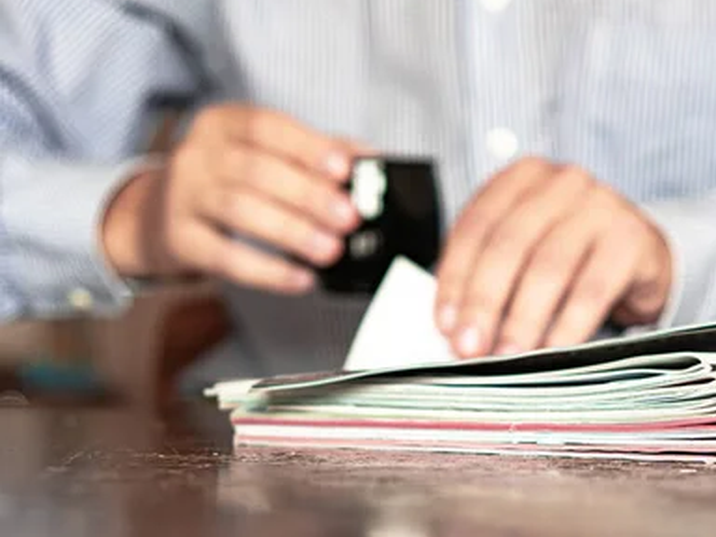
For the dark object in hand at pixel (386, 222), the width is 5.1 cm.
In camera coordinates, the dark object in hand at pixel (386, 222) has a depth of 94.8 cm.
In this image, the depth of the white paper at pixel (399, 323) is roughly 81.9 cm.
